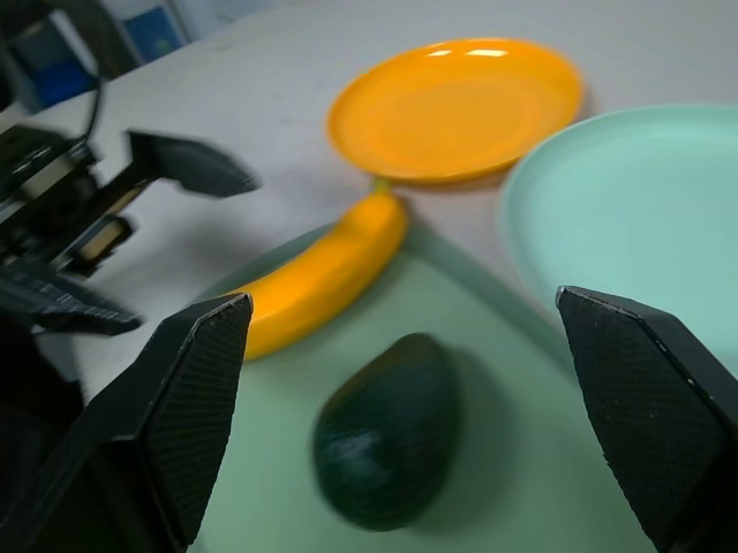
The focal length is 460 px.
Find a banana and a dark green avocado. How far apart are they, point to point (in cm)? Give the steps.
Banana: pixel (311, 288), depth ~ 23.8 cm
Dark green avocado: pixel (385, 438), depth ~ 15.8 cm
Offset in the image plane ~ 6.1 cm
Depth offset = 23.8 - 15.8 = 8.0 cm
Distance = sqrt(offset in the image plane**2 + depth offset**2) = sqrt(6.1**2 + 8.0**2) = 10.1 cm
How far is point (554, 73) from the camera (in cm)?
35.3
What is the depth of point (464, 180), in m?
0.30
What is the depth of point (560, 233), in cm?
25.3
